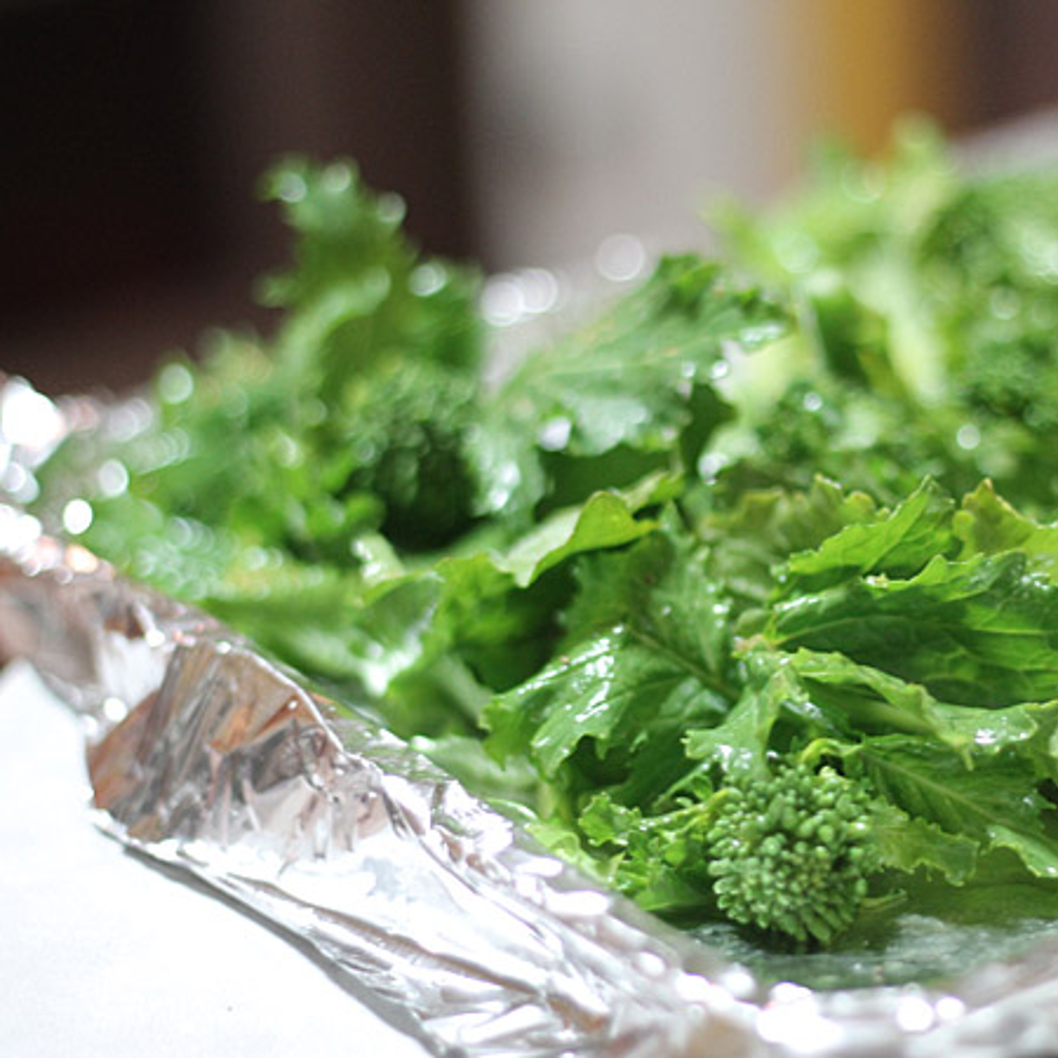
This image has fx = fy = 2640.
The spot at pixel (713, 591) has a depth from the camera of 44.5 centimeters.
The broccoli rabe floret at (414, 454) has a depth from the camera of 50.4 centimeters.
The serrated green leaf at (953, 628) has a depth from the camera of 43.2 centimeters.
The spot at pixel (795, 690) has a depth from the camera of 42.1 centimeters.
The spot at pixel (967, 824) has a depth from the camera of 42.2 centimeters.
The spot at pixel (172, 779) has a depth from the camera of 45.4 centimeters.
